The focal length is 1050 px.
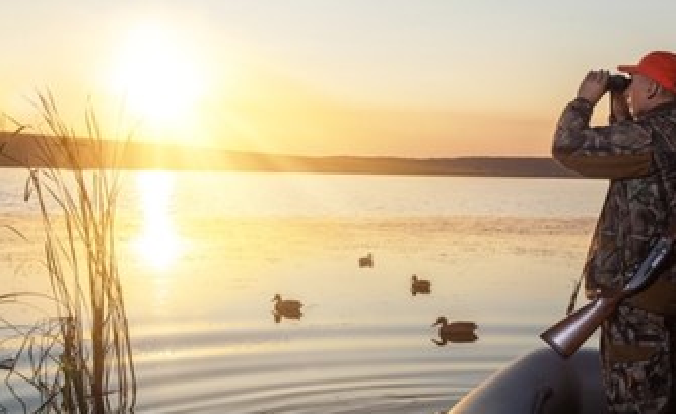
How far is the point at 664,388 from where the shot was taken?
181 inches

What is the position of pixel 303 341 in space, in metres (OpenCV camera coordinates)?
(-0.38, 1.50, 11.55)

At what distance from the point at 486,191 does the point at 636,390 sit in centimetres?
6502

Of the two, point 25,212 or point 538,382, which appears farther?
point 25,212

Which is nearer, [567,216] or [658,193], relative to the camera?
[658,193]

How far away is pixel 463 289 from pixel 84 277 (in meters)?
8.34

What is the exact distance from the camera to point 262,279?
16937 mm

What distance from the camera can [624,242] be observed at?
465 centimetres

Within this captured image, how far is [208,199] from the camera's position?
49.6 meters

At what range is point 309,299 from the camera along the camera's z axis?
14813 millimetres

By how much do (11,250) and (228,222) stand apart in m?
13.3

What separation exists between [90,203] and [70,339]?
1236 millimetres

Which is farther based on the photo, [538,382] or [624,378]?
[538,382]

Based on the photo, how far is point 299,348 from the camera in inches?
440

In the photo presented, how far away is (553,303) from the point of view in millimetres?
14940

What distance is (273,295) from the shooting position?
15085 mm

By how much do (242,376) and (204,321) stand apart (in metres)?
3.09

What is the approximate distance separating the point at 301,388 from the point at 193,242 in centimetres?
1452

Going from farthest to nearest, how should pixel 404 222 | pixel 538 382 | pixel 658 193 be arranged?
pixel 404 222 > pixel 538 382 > pixel 658 193

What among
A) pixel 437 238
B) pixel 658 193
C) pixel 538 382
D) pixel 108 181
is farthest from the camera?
pixel 437 238

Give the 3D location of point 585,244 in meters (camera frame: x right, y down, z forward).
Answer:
(5.77, 0.89, 24.90)

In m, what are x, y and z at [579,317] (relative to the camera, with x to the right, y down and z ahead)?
(1.03, 0.48, 4.55)

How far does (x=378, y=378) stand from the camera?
985 cm
